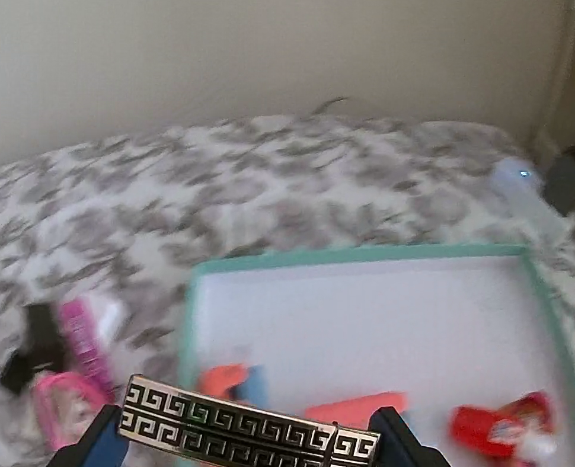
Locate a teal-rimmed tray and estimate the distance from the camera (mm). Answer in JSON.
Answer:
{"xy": [363, 254], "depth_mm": 286}

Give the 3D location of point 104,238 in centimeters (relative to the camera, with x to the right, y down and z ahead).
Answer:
(-18.6, -0.1, 34.2)

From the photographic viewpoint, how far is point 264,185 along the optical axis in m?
0.383

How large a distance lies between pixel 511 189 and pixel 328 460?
395mm

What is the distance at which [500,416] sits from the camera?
18.5cm

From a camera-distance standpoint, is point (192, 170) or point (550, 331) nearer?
point (550, 331)

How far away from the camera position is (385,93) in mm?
495

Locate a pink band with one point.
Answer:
(61, 402)

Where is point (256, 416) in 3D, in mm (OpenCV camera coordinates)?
(-8, 52, 94)

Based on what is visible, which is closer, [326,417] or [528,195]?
[326,417]

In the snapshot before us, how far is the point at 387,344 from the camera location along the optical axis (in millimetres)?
257

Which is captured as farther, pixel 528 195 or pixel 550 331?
pixel 528 195

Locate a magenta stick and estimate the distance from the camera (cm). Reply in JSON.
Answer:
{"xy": [85, 337], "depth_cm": 22.5}

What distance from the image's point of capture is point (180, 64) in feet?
1.482

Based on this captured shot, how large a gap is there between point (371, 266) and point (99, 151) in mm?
397

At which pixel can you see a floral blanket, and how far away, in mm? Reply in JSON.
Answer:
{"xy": [49, 201], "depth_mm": 396}

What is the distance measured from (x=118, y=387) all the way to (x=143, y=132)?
0.367 metres

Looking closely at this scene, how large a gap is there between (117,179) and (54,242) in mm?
109

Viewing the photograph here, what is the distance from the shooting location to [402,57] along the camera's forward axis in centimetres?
45.8

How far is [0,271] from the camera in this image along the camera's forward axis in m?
0.318

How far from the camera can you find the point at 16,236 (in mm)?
356

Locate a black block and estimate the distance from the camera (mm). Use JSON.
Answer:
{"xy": [34, 343], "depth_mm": 213}
